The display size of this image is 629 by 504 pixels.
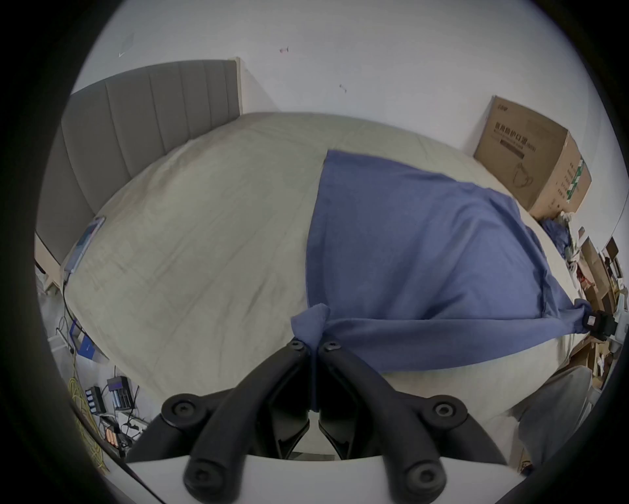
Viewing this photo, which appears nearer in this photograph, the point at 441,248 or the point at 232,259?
the point at 232,259

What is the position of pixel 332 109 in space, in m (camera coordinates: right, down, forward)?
(0.098, -0.805, 0.845)

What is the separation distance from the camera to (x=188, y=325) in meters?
0.14

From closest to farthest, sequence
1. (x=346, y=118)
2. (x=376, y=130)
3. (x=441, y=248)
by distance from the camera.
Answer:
(x=441, y=248), (x=376, y=130), (x=346, y=118)

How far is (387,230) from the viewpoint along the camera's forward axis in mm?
237

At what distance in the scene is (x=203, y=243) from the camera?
0.667ft

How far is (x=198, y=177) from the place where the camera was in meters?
0.31

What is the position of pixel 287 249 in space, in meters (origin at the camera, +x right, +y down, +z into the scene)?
(-0.030, -0.003, 0.205)

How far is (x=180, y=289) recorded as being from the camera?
6.31 inches

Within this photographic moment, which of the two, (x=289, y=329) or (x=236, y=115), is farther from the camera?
(x=236, y=115)

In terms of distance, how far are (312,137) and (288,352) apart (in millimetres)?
556

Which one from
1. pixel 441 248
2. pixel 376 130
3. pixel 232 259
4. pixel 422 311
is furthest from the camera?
pixel 376 130

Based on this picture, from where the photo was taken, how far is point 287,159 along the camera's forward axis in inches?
14.34

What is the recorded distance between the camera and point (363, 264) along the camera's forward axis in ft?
0.65

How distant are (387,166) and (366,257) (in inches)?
10.74

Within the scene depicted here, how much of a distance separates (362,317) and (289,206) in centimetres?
17.7

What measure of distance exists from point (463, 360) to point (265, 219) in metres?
0.27

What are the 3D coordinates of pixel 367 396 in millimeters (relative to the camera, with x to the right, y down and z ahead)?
(19, 51, 52)

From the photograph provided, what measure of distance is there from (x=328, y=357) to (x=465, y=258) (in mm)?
249

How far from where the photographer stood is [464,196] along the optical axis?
1.088 ft

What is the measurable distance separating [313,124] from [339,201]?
1.795ft

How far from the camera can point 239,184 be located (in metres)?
0.29

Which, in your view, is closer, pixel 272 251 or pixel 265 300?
pixel 265 300
